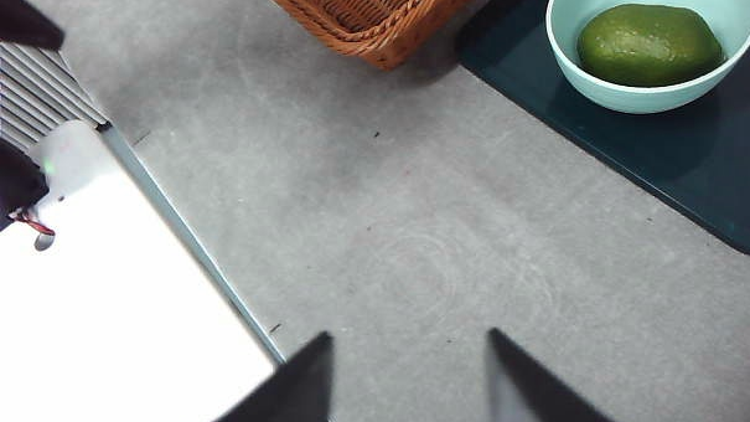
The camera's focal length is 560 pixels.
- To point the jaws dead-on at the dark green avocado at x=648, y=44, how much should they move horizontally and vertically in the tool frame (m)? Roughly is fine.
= 0.14 right and 0.05 up
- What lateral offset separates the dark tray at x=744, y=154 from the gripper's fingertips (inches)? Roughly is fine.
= 8 right
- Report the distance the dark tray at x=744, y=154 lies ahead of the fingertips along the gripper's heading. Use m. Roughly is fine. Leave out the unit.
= 0.23
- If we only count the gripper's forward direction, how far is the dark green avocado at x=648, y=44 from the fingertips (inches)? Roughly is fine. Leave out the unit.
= 10
